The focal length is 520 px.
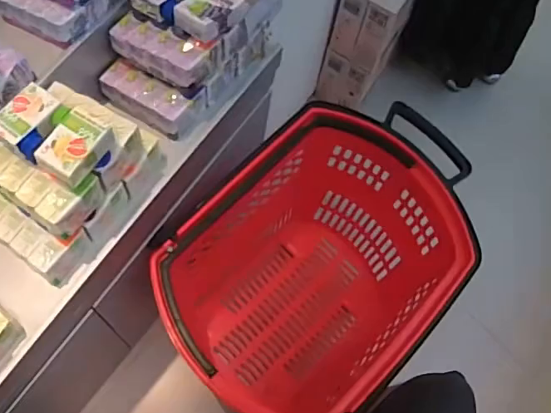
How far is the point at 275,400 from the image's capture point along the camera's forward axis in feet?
3.209

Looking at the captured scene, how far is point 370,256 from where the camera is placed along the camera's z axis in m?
1.105

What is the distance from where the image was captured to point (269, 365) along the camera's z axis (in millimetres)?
1032

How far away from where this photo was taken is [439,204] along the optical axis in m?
0.835

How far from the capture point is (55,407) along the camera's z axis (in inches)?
34.38

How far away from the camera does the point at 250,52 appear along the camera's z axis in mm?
747

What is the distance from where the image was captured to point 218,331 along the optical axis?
3.351 feet

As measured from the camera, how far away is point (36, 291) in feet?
1.865

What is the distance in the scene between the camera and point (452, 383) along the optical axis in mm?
626
